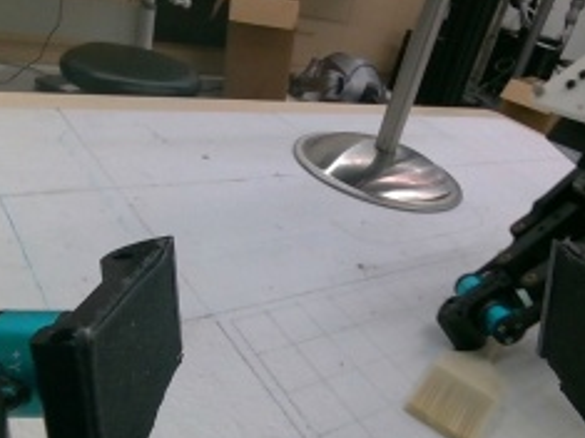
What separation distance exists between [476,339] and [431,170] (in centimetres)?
23.4

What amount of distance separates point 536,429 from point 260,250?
16.9cm

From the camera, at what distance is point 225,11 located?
8.028 feet

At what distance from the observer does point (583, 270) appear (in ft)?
0.290

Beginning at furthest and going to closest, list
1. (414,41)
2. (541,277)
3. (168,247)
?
1. (414,41)
2. (541,277)
3. (168,247)

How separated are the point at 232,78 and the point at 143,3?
0.563m

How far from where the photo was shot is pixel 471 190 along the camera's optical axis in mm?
478

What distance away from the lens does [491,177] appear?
0.523 metres

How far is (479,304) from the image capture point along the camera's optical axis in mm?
262

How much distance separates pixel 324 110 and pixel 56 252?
37.8 cm

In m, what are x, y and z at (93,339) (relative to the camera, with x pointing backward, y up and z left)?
(-0.067, -0.015, 0.025)

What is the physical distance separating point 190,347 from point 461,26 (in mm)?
1928

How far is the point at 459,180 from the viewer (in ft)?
1.618

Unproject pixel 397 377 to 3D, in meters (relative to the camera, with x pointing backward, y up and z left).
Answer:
(-0.244, -0.073, -0.048)

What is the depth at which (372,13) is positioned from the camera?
10.416 feet

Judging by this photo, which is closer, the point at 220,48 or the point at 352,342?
the point at 352,342

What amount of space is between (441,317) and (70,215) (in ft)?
0.677

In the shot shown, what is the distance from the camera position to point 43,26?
1.901 metres

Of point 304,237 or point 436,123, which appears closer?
point 304,237

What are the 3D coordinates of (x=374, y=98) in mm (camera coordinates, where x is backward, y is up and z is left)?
(-2726, 602, -414)

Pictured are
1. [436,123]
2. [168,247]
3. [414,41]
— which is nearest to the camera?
[168,247]

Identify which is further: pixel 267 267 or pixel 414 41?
pixel 414 41

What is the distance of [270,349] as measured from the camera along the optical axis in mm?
241
